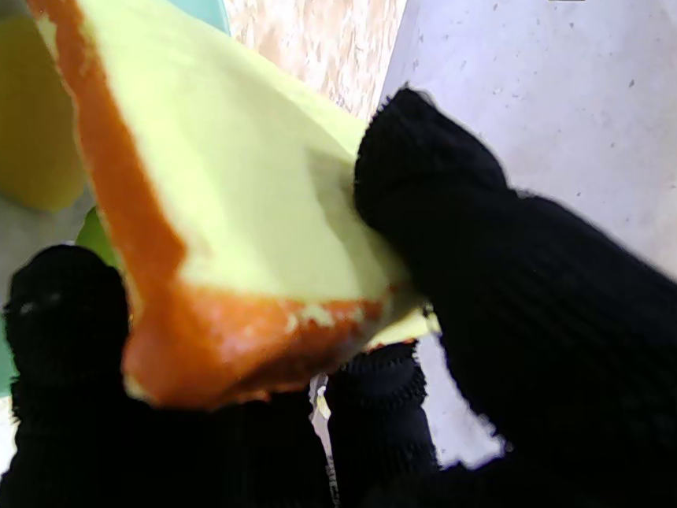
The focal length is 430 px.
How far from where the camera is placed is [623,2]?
1.532ft

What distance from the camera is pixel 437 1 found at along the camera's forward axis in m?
0.53

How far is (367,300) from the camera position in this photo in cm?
7.0

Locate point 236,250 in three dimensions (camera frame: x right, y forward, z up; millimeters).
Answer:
(-15, 60, 0)

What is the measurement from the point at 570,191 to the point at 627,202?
5.0 centimetres

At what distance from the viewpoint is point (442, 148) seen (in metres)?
0.07

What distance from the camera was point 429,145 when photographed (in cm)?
7.3

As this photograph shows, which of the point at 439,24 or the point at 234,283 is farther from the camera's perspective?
the point at 439,24

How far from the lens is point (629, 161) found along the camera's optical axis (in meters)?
0.45

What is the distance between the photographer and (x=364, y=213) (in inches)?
3.26

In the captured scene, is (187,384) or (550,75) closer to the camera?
(187,384)

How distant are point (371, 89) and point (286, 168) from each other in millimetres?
398

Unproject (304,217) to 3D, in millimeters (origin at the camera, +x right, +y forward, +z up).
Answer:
(-6, 74, 6)

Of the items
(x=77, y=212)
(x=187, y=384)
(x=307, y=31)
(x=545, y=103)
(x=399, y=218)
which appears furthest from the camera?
(x=545, y=103)

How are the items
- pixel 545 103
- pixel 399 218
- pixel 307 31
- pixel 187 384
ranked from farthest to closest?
1. pixel 545 103
2. pixel 307 31
3. pixel 399 218
4. pixel 187 384

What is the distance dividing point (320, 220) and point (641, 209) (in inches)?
18.49

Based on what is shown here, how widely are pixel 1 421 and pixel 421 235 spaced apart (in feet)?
0.58

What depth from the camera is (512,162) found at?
48.4cm

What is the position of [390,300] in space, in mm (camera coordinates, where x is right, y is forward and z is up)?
(9, 75, -8)

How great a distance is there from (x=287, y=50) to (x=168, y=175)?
252mm

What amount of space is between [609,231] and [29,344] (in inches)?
19.47

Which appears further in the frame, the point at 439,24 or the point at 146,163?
the point at 439,24

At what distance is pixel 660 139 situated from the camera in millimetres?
440
